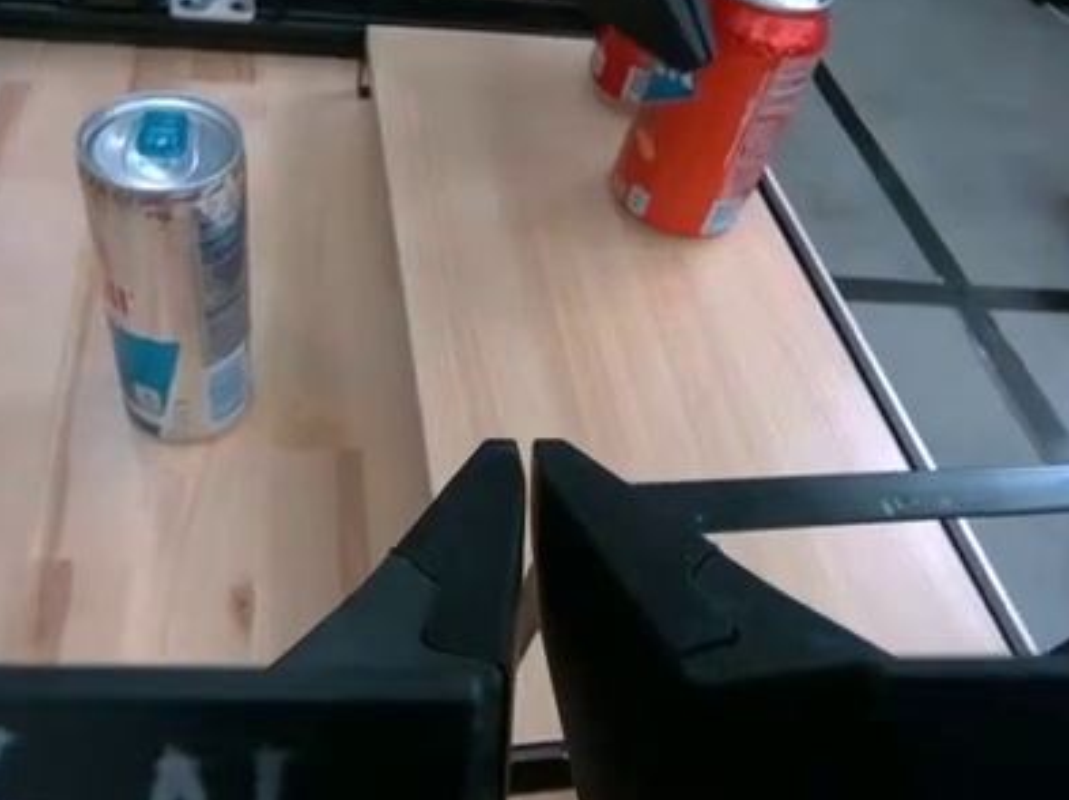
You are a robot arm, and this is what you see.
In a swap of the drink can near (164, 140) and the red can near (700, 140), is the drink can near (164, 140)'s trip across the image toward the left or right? Right.
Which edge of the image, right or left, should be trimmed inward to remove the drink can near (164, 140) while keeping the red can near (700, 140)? Left.
